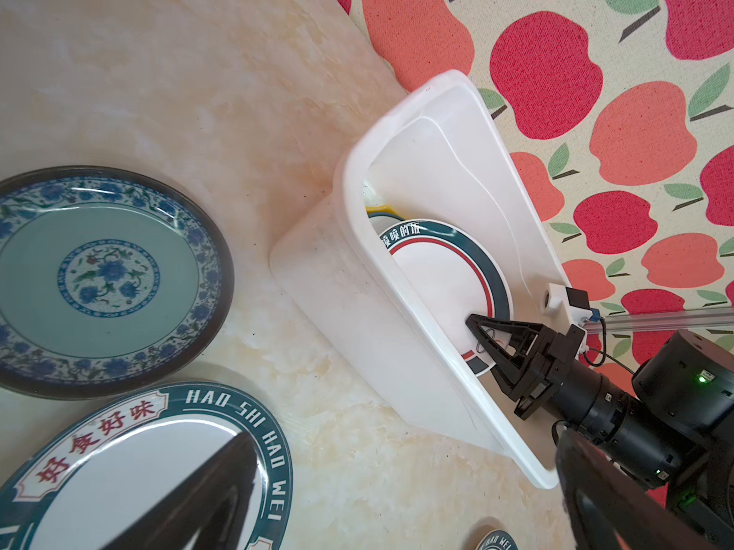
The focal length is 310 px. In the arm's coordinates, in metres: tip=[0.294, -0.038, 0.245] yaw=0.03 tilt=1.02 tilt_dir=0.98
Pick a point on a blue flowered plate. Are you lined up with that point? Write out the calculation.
Blue flowered plate: at (101, 281)
Where the gripper would land if lowered vertically: (212, 400)
Offset right in the picture ~ -0.082 m
Offset up in the picture ~ 0.079 m
Picture right, in the arm's axes = (cos(yaw), sin(yaw)) = (cos(0.03), sin(0.03)) = (1.000, 0.030)
Picture up, in the arm's axes = (-sin(yaw), cos(yaw)) = (-0.030, 1.000)
Move = offset right * picture right + offset up * picture up = -0.082 * (1.000, 0.030) + 0.079 * (-0.030, 1.000) = (-0.084, 0.077) m
Target = tip + move = (0.294, -0.038) + (-0.084, 0.077) = (0.210, 0.039) m
Distance to move = sqrt((-0.084)**2 + 0.077**2) = 0.114 m
Lined up (within 0.02 m)? 0.114 >= 0.02, so no
